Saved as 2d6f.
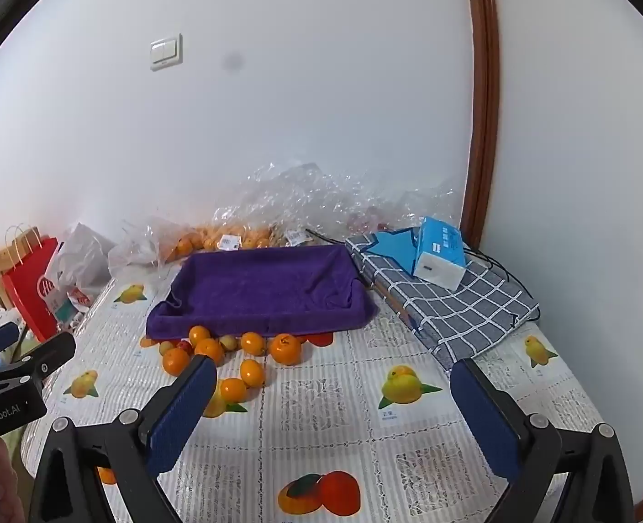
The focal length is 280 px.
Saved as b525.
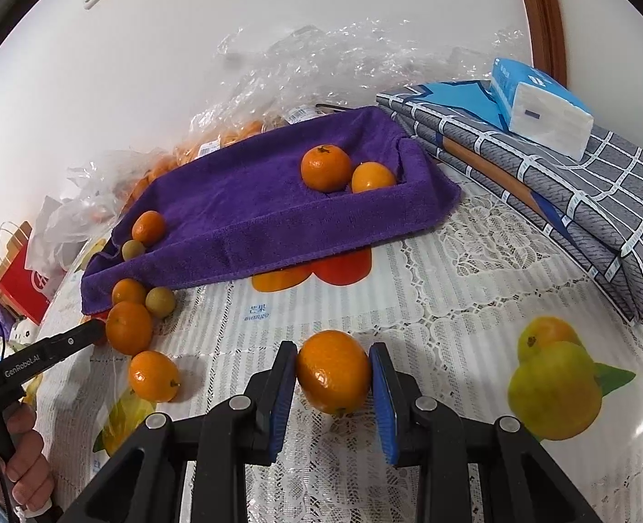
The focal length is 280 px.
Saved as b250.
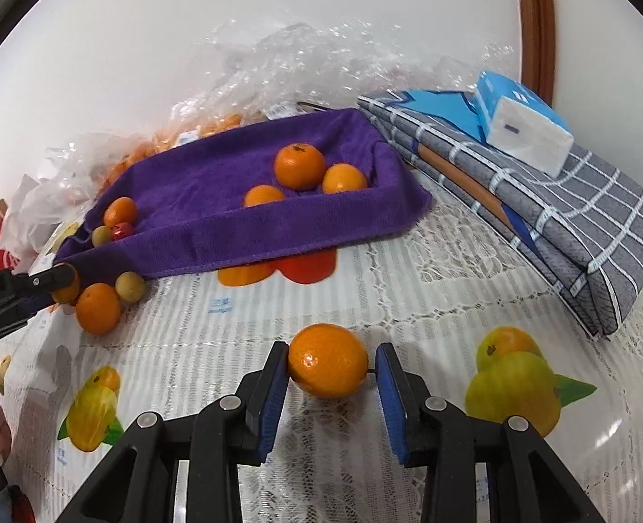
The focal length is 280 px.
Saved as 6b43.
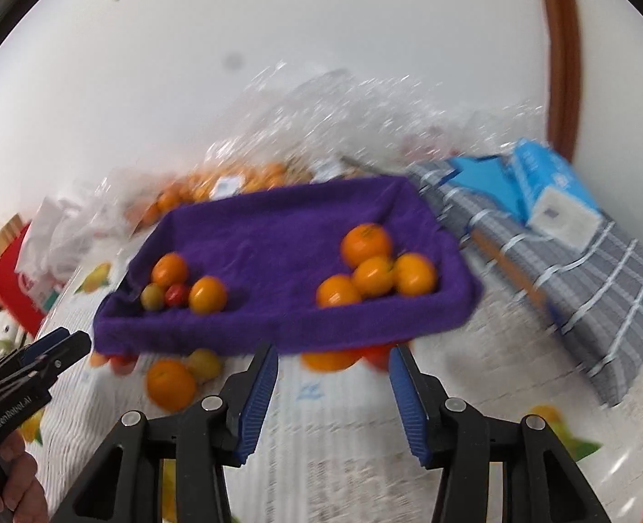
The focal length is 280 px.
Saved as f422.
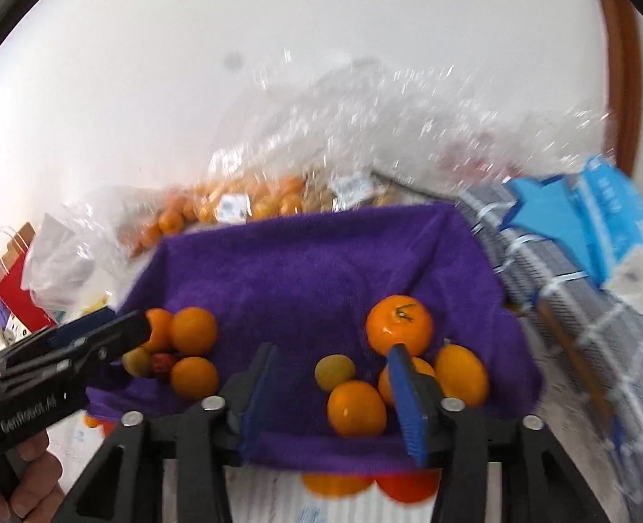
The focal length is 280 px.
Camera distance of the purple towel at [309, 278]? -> Approx. 0.249 m.
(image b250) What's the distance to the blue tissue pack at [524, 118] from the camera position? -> Approx. 0.180 m.
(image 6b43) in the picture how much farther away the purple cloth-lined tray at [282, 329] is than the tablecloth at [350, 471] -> Approx. 0.059 m.
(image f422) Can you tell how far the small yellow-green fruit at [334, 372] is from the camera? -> Approx. 0.160 m.
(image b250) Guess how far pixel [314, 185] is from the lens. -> Approx. 0.225 m.
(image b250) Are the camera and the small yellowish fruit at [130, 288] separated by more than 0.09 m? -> Yes.
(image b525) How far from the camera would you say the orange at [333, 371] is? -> Approx. 0.098 m.
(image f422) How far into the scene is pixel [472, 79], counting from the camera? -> Approx. 0.290 m.
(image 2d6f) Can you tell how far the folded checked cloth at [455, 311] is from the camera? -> Approx. 0.415 m.
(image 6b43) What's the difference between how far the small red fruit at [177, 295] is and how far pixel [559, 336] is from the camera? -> Approx. 0.087 m.
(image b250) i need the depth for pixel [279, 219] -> Approx. 0.170 m.
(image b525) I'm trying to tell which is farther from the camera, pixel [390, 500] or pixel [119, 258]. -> Pixel [119, 258].
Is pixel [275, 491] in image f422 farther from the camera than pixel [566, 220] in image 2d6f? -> No.
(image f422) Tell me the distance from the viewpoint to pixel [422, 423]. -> Approx. 0.066 m.
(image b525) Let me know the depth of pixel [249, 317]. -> Approx. 0.169 m.
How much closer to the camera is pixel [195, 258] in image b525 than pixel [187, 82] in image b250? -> 0.202 m.
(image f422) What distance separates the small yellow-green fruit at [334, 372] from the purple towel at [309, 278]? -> Approx. 0.104 m.
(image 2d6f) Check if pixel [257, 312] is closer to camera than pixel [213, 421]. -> No.
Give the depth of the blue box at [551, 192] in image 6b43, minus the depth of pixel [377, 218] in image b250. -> 0.030 m.
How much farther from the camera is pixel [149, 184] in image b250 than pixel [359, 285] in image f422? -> 0.093 m.
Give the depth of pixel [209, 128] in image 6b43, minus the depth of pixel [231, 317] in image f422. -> 0.207 m.
